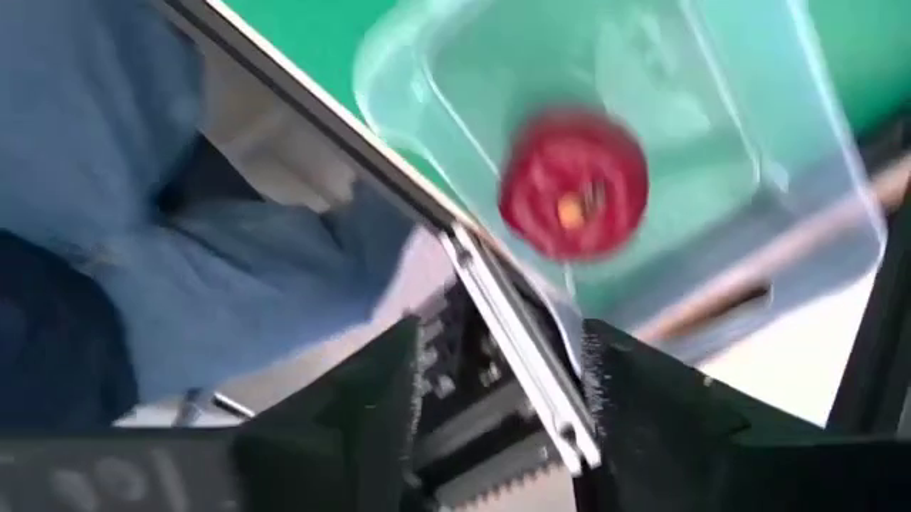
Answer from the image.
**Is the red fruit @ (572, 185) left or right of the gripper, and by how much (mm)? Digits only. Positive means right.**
31

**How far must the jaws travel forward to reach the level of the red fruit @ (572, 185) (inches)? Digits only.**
3.1

